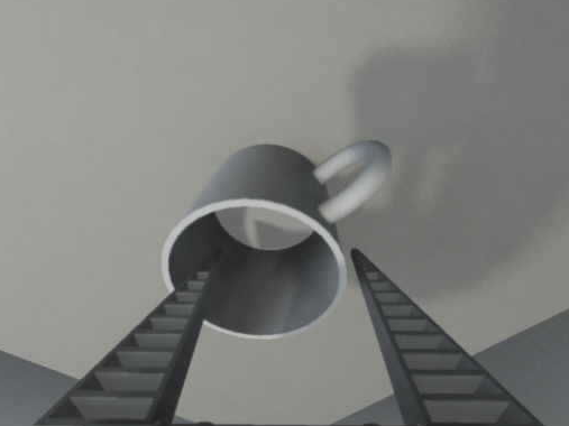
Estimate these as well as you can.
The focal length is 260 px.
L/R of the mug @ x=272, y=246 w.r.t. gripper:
left
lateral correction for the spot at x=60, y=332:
left
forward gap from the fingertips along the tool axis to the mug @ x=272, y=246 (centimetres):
5
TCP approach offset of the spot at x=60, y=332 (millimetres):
61
